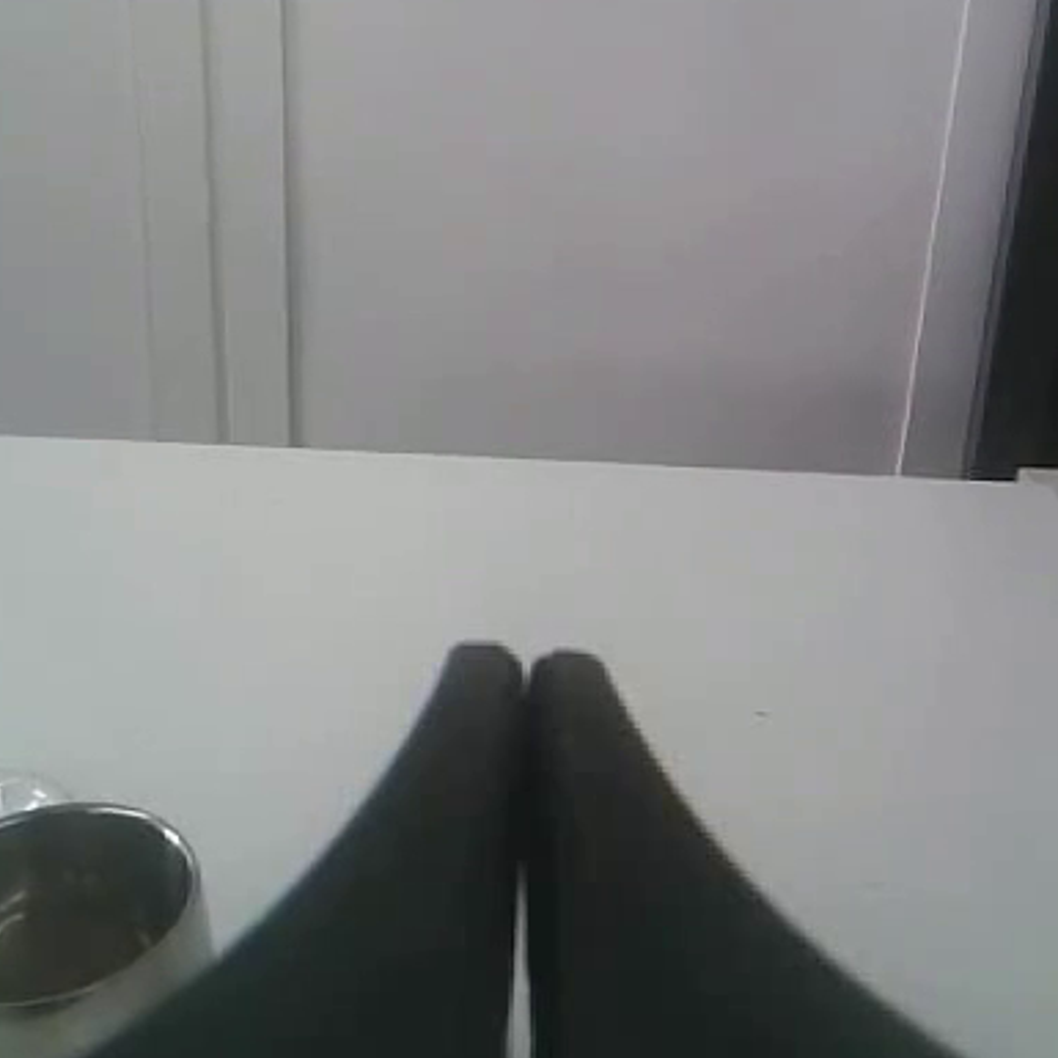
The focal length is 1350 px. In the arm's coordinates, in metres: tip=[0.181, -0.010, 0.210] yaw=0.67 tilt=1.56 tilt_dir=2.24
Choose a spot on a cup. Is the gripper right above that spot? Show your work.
Cup: pixel (39, 941)
Going straight down, the gripper lands: below the image
Error right in the image ≈ -0.119 m
Error up in the image ≈ 0.163 m
Image right, in the arm's axes = (cos(yaw), sin(yaw)) = (cos(0.67), sin(0.67)) = (0.784, 0.621)
Image up, in the arm's axes = (-sin(yaw), cos(yaw)) = (-0.621, 0.784)
Move = error right × image right + error up × image up = -0.119 × (0.784, 0.621) + 0.163 × (-0.621, 0.784) = (-0.195, 0.054) m
Goal = tip + move = (0.181, -0.010) + (-0.195, 0.054) = (-0.014, 0.044) m
Distance to move = √((-0.195)² + 0.054²) = 0.202 m
Lined up (within 0.02 m)? 0.202 ≥ 0.02, so no
